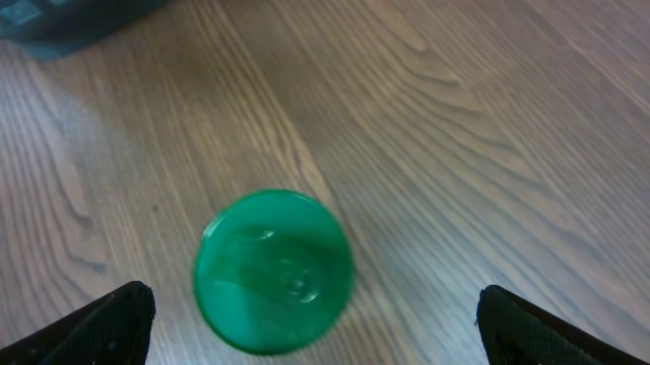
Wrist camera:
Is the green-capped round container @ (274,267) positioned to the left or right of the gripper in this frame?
left
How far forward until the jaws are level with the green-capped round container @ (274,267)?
1.3 inches
